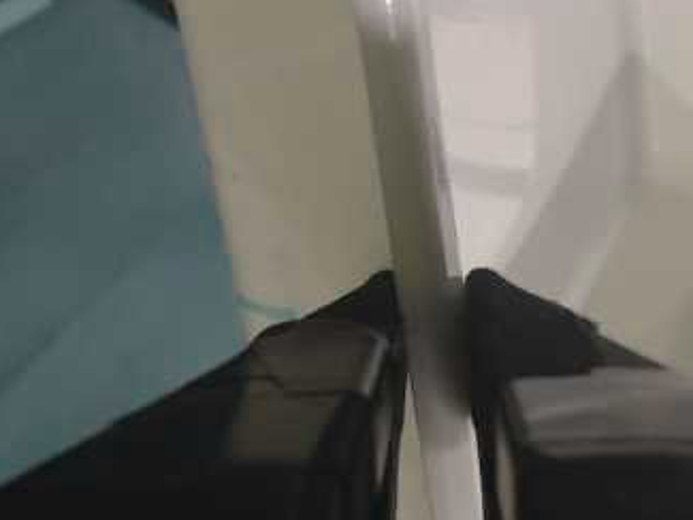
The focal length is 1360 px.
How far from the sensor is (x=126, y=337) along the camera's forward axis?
0.705 m

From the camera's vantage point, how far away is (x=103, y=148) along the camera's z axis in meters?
0.690

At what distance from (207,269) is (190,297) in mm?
23

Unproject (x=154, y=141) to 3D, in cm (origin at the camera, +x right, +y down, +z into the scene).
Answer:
(-10.2, -6.3, 73.1)

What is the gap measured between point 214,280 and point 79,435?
14.6 centimetres

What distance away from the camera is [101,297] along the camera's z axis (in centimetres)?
68.6

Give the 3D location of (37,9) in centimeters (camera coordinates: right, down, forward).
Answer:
(-14.5, -11.8, 64.6)

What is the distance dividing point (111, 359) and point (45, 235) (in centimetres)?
8.0

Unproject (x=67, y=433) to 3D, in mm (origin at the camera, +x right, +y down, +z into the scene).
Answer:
(-133, 83, 663)

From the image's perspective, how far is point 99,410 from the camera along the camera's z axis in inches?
26.90

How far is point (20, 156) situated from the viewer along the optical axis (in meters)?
0.632

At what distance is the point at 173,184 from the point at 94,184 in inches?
2.79

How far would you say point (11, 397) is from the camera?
62.5 cm

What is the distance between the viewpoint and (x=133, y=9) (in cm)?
71.7

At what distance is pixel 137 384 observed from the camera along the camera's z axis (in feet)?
2.345

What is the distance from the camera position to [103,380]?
2.255 ft
